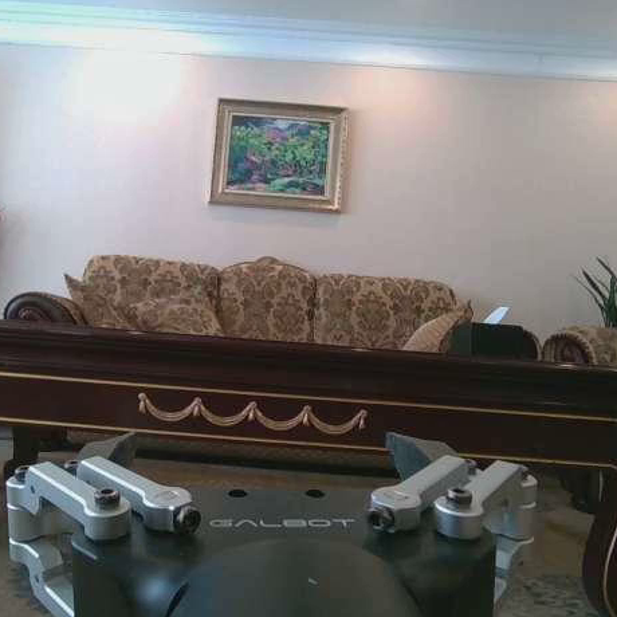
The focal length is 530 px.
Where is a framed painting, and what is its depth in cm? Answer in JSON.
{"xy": [278, 150], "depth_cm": 321.9}
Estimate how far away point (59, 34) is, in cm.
328.2
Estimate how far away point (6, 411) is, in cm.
106.3
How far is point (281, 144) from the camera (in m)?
3.220
